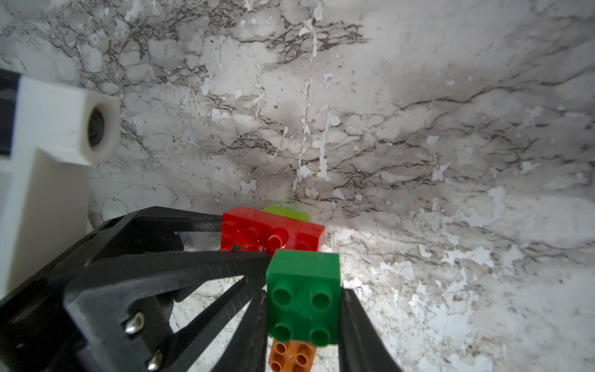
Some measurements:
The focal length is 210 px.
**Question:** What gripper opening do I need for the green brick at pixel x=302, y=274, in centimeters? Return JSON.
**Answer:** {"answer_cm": 2.8}

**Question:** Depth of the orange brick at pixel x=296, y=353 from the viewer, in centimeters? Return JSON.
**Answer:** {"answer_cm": 13.0}

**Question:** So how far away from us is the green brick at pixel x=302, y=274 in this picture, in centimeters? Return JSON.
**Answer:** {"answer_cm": 8.2}

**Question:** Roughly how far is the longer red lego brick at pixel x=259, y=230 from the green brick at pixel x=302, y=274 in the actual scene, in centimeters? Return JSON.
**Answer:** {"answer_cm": 4.9}

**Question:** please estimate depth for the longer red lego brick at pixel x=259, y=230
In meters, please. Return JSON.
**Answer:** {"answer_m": 0.124}

